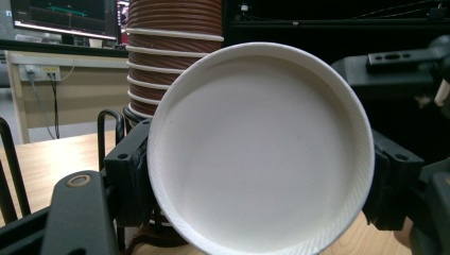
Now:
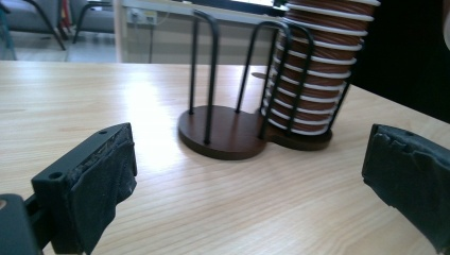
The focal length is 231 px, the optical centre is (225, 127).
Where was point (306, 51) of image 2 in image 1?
hidden
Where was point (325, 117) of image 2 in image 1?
hidden
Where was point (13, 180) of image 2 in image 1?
out of view
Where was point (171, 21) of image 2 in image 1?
[78, 75]
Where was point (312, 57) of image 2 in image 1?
hidden
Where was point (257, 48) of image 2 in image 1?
hidden
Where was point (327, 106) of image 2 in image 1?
hidden
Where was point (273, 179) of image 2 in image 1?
out of view
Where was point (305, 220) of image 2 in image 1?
out of view
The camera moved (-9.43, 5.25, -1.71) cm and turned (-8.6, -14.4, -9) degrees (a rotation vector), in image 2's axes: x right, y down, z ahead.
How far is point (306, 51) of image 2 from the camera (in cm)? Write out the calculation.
In image 1: hidden, so can't triangulate
Estimated depth ≈ 23.3 cm
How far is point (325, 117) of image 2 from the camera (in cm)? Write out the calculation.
In image 1: hidden, so can't triangulate
Estimated depth ≈ 26.9 cm
